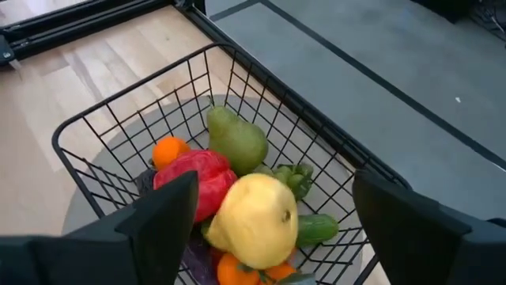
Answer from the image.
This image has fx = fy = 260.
Between the red pepper seen at (206,161) and the cucumber seen at (319,226), which has the larger pixel column number, counting from the image's left edge: the red pepper seen at (206,161) or the cucumber seen at (319,226)?
A: the red pepper
B: the cucumber
B
If the arm picks up the cucumber seen at (319,226) and sets it down on the red pepper seen at (206,161), is its sideways motion in the image leftward?
A: yes
B: no
A
